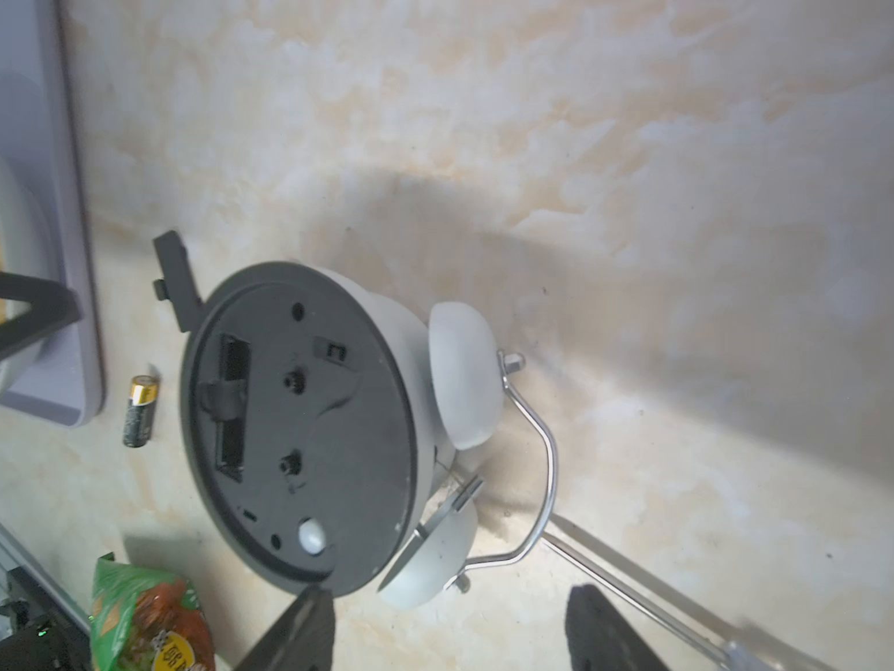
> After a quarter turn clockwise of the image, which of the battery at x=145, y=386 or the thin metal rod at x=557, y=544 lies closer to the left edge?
The thin metal rod
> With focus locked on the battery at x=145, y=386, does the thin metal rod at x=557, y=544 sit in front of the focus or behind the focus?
In front of the focus
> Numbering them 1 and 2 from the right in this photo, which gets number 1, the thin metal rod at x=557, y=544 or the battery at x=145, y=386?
The thin metal rod
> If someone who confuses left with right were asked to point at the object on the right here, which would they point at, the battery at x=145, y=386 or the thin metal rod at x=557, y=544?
The battery
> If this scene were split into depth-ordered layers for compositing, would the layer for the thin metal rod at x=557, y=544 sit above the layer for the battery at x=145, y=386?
Yes
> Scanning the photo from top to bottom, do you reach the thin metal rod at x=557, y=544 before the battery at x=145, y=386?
No
